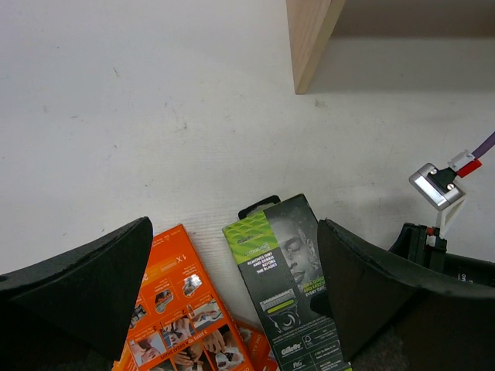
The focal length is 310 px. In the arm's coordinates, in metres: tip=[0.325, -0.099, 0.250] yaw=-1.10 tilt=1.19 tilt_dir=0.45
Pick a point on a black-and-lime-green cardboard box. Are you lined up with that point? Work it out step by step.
Black-and-lime-green cardboard box: pixel (274, 246)
Where the gripper would land if lowered straight down: (232, 255)
Gap right in the picture ≈ 0.044 m
Gap up in the picture ≈ 0.010 m
Picture right, in the arm's axes = (cos(yaw), sin(yaw)) = (cos(-1.10), sin(-1.10)) = (0.454, -0.891)
Picture up, in the arm's axes = (-sin(yaw), cos(yaw)) = (0.891, 0.454)
Move = gap right * picture right + gap up * picture up = 0.044 * (0.454, -0.891) + 0.010 * (0.891, 0.454) = (0.029, -0.035) m
Target = tip + move = (0.325, -0.099) + (0.029, -0.035) = (0.354, -0.134) m
Length of the move = sqrt(0.029^2 + (-0.035)^2) = 0.045 m
Lined up (within 0.02 m)? 0.045 >= 0.02, so no
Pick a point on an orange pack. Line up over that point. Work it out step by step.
Orange pack: pixel (182, 330)
Where the gripper would land if lowered straight down: (232, 255)
Gap right in the picture ≈ -0.048 m
Gap up in the picture ≈ -0.074 m
Picture right, in the arm's axes = (cos(yaw), sin(yaw)) = (cos(-1.10), sin(-1.10)) = (0.454, -0.891)
Picture up, in the arm's axes = (-sin(yaw), cos(yaw)) = (0.891, 0.454)
Move = gap right * picture right + gap up * picture up = -0.048 * (0.454, -0.891) + (-0.074) * (0.891, 0.454) = (-0.088, 0.009) m
Target = tip + move = (0.325, -0.099) + (-0.088, 0.009) = (0.237, -0.090) m
Length of the move = sqrt((-0.088)^2 + 0.009^2) = 0.088 m
Lined up before the move (within 0.02 m)? 0.088 >= 0.02, so no
